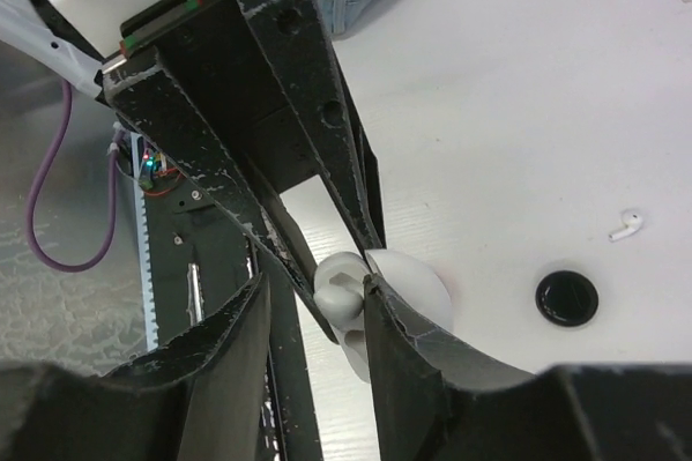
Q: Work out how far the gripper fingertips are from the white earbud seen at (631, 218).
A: About 14.6 inches.
